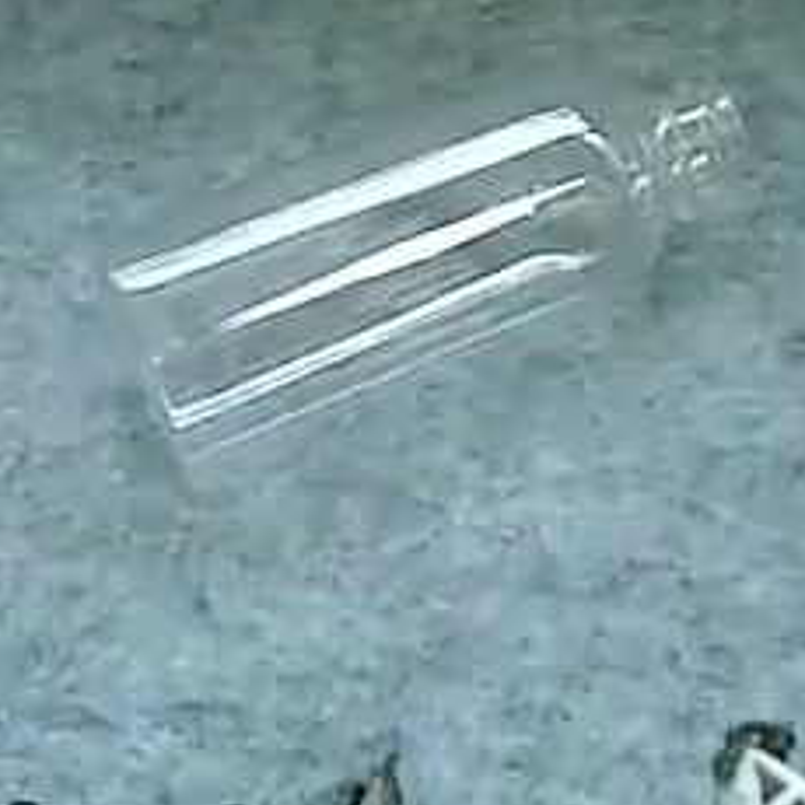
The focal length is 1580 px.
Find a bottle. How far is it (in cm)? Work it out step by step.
Position in the image: (292, 292)
Edge pixels: (146, 363), (736, 106)
Size in pixels = √((736 - 146)² + (363 - 106)²) = 644 px
Physical size ≈ 12.3 cm
Distance = focal length · physical size / size in pixels = 1580 · 12.3 / 644 = 30.2 cm
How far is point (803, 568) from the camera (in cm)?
24.7
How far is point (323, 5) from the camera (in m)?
0.332
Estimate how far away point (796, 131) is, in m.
0.298
